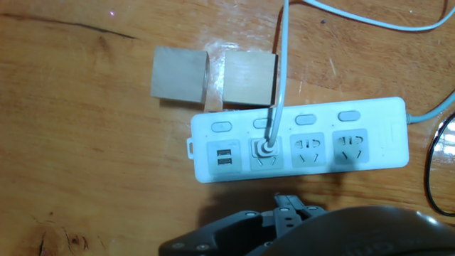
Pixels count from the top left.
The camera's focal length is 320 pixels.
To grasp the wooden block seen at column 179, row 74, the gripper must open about 5.2 centimeters.
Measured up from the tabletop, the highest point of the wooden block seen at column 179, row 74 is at 5.3 centimeters.
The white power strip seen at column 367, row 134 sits 31.7 centimeters from the camera.
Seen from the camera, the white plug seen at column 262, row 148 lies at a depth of 30.6 centimeters.
